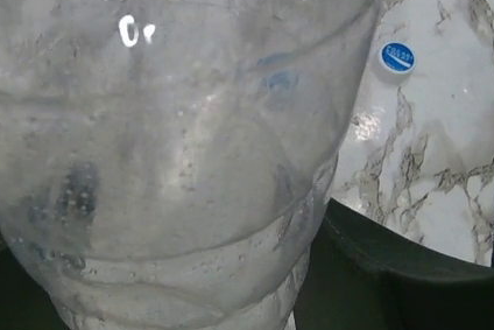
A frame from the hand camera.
If the gripper moves 0.05 meters in the direction it points, is it still short of the marble at (420,162), or not?
Yep.
Where does the marble at (420,162) sit laterally compared with the fingertips?
0.159 meters right.
